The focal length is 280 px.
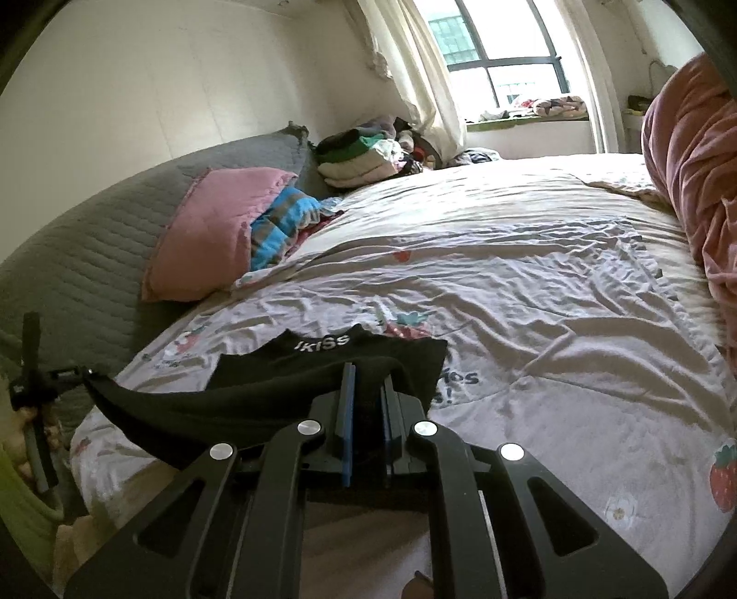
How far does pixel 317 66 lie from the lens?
6.863ft

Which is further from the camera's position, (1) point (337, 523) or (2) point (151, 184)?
(2) point (151, 184)

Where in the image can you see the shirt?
(323, 364)

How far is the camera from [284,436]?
0.235 ft

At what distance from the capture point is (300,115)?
1.979 metres

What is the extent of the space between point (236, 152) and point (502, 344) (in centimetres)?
156.0

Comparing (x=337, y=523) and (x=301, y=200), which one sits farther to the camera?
(x=301, y=200)

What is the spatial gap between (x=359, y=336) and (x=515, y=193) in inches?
29.37

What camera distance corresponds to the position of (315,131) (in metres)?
2.149

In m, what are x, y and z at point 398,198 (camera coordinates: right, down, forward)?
(0.142, -0.457, 1.174)

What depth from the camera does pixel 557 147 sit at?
187.7 cm

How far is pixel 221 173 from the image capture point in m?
0.996

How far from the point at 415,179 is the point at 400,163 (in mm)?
384

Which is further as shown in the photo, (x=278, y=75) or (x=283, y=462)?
(x=278, y=75)

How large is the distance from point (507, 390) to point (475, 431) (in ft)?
0.206

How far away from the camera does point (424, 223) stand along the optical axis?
791 millimetres

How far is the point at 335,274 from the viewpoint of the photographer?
0.658 metres

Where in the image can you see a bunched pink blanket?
[691,161]

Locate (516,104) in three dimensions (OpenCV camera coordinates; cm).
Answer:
(151.3, -199.1, 201.8)
